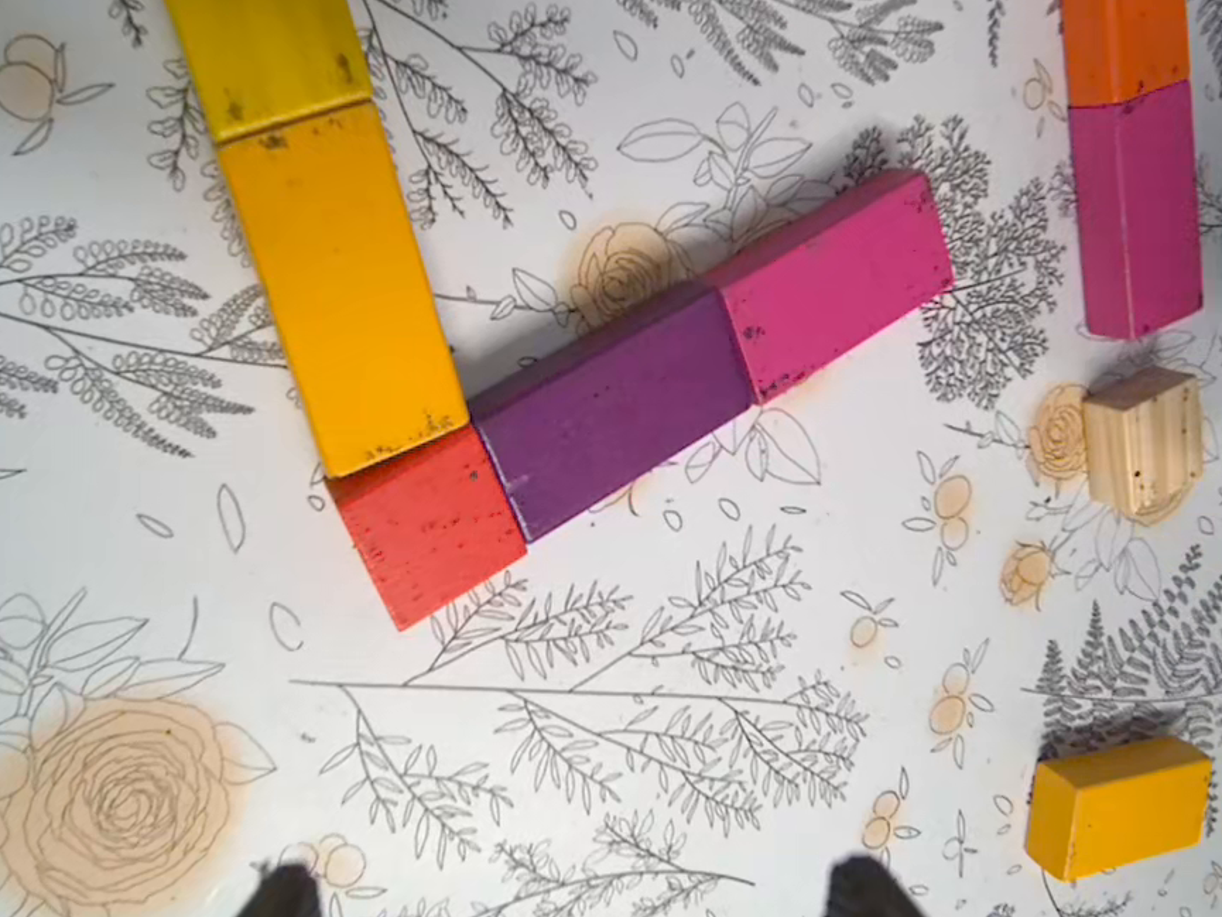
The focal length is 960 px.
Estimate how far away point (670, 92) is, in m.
0.210
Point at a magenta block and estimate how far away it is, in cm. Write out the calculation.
Location: (1136, 142)
Endpoints: (1131, 99), (1142, 336)
Apparent span = sqrt((1142 - 1131)^2 + (336 - 99)^2) = 237 px
Physical span ≈ 5.9 cm
Depth = focal length * physical span / apparent span = 960 * 5.9 / 237 = 23.9 cm
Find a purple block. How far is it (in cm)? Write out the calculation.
Location: (647, 383)
Endpoints: (497, 473), (732, 335)
Apparent span = sqrt((732 - 497)^2 + (473 - 335)^2) = 273 px
Physical span ≈ 5.9 cm
Depth = focal length * physical span / apparent span = 960 * 5.9 / 273 = 20.7 cm
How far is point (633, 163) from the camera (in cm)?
21.0
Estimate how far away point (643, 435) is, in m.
0.204
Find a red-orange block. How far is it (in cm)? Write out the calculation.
Location: (430, 519)
Endpoints: (361, 557), (504, 495)
Apparent span = sqrt((504 - 361)^2 + (557 - 495)^2) = 156 px
Physical span ≈ 3.0 cm
Depth = focal length * physical span / apparent span = 960 * 3.0 / 156 = 18.5 cm
